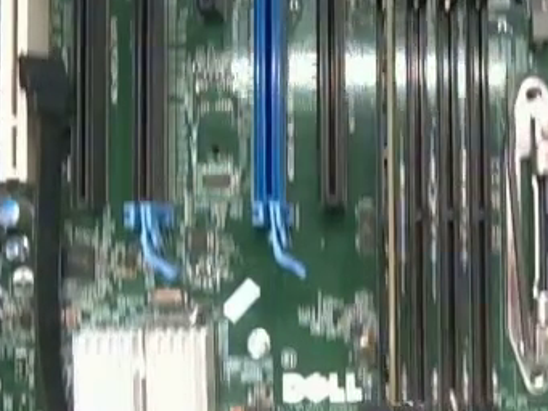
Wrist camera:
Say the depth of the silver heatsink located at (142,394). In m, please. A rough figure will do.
Roughly 0.21m.
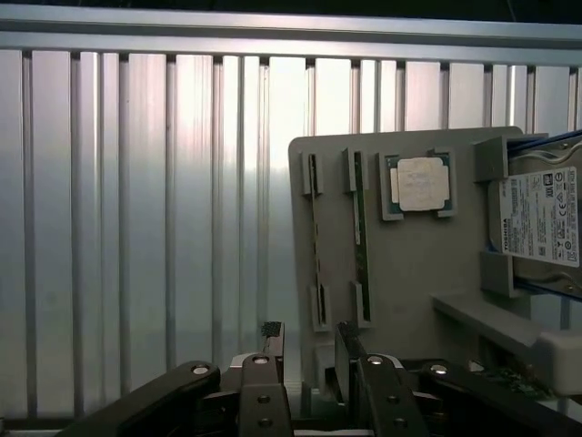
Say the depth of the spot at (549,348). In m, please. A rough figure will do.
Roughly 0.18m.
